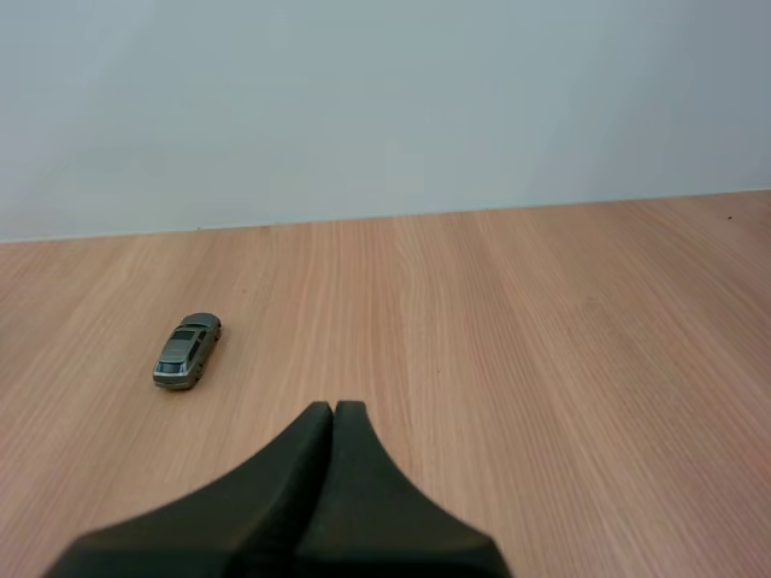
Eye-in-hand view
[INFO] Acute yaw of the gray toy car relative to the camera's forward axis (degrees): 6
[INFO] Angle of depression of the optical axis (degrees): 35
